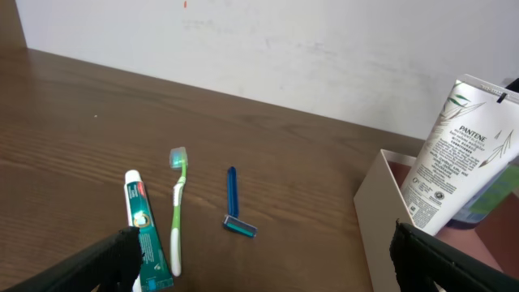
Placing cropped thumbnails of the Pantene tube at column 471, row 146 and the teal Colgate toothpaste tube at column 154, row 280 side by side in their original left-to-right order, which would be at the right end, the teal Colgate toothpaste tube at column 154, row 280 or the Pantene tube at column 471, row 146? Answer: the Pantene tube
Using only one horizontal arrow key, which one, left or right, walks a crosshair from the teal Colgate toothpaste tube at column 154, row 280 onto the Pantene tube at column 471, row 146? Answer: right
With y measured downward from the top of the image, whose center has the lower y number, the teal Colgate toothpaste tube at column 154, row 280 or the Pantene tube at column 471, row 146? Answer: the Pantene tube
